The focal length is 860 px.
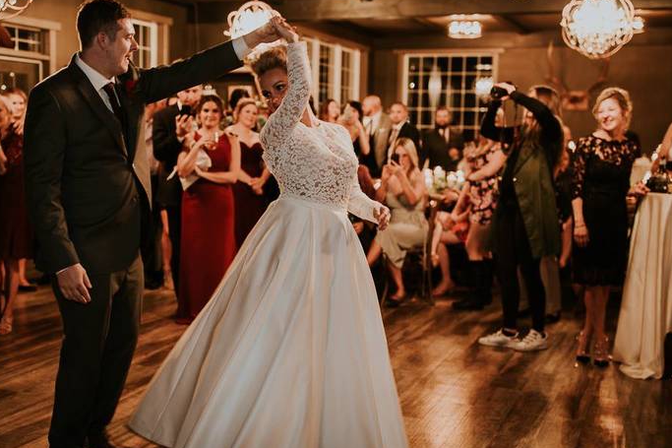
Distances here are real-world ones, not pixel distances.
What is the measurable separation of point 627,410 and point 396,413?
1.74m

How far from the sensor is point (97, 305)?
280 centimetres

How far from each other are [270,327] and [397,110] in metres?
6.69

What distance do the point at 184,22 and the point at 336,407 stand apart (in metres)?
9.82

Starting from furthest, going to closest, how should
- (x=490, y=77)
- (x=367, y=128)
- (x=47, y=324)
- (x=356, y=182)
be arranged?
(x=490, y=77) → (x=367, y=128) → (x=47, y=324) → (x=356, y=182)

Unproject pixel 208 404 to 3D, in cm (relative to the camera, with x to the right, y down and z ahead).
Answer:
(-42, 59, 279)

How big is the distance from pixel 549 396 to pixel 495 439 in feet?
2.66

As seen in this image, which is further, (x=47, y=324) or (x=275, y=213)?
(x=47, y=324)

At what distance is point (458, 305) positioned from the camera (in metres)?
6.61

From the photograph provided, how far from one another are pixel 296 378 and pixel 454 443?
110cm

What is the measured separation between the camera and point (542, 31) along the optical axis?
1554 centimetres

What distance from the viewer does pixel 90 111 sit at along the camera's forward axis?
273 cm

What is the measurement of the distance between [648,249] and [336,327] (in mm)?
2539

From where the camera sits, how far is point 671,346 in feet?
16.0

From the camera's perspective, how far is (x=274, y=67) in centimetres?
304

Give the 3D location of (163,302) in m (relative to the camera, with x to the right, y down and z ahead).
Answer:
(-1.30, 0.59, 6.42)

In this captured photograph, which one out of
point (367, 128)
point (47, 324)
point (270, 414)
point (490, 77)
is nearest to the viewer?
point (270, 414)

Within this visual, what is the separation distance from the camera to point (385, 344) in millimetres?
3005

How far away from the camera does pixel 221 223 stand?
18.7 feet

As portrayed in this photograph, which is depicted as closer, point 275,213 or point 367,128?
point 275,213

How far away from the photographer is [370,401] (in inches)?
114

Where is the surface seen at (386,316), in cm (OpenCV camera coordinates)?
(36, 67, 628)

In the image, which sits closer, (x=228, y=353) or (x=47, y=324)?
(x=228, y=353)
